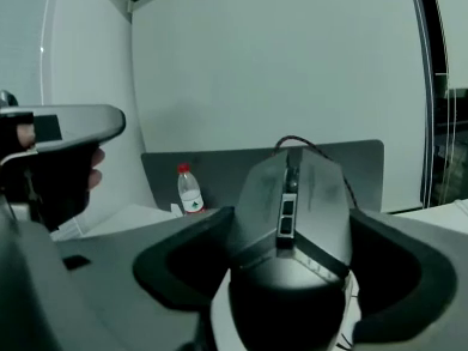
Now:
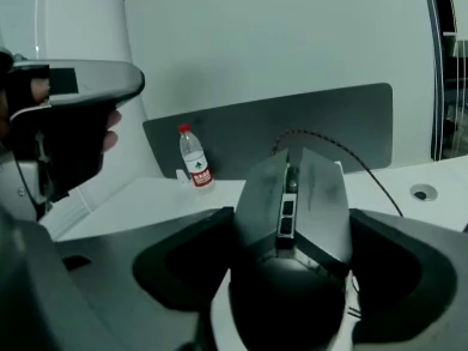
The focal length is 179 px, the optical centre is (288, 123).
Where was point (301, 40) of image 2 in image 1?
[299, 88]
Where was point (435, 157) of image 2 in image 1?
[424, 201]
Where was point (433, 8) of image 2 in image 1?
[427, 55]
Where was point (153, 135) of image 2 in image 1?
[151, 168]
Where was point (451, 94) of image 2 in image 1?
[441, 138]
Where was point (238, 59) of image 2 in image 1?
[239, 101]
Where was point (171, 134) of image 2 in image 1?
[169, 171]
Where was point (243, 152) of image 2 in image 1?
[239, 195]
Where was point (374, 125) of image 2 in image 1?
[365, 176]
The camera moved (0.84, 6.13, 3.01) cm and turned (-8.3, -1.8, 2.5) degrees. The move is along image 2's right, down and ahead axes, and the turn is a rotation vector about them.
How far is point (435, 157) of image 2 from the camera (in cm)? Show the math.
Same point in image 1: (424, 201)
Lens distortion: too large to triangulate
Depth ≈ 58.5 cm
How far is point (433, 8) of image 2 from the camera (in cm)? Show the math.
Same point in image 1: (427, 55)
Lens distortion: too large to triangulate
Depth ≈ 45.0 cm
